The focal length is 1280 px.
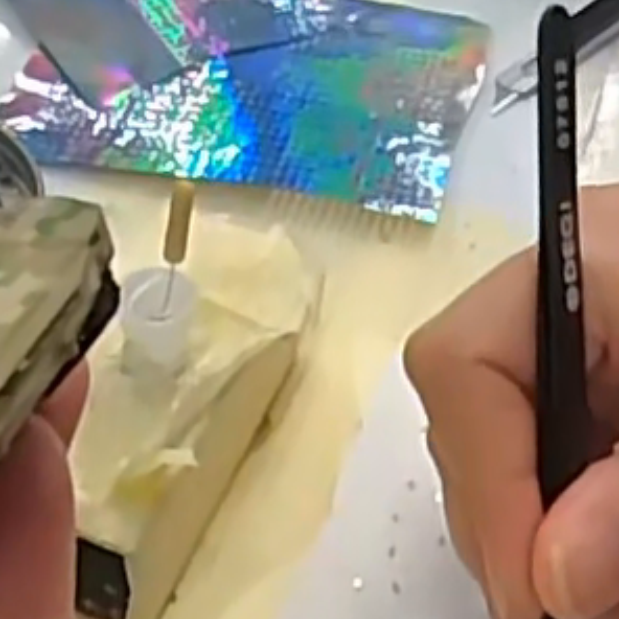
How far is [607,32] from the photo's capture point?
0.38 metres

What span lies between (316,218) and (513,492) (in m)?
0.13

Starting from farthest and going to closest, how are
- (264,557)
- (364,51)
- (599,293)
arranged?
(364,51) → (264,557) → (599,293)

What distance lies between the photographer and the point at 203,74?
35.2 cm

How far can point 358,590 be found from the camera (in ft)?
0.82

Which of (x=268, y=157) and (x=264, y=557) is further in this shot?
(x=268, y=157)

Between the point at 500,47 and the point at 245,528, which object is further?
the point at 500,47

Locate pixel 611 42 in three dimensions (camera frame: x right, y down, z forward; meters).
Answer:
(0.092, -0.081, 0.382)

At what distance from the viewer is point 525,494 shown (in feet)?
0.66

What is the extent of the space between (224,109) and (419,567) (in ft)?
0.46

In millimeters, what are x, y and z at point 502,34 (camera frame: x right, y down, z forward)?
(60, -85, 388)

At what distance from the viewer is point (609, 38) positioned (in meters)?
0.38

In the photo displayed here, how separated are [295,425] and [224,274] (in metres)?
0.04

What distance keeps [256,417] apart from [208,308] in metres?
0.04

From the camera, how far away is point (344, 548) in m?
0.26

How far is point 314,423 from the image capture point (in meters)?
0.28

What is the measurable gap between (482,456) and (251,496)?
0.241ft

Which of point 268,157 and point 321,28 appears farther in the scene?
point 321,28

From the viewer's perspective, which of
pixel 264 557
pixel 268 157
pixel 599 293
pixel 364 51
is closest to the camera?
pixel 599 293

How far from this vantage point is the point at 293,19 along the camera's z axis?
36.9 cm

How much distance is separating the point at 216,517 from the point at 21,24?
176mm

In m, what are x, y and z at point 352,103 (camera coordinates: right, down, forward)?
(0.012, -0.057, 0.349)

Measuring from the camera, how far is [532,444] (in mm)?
203
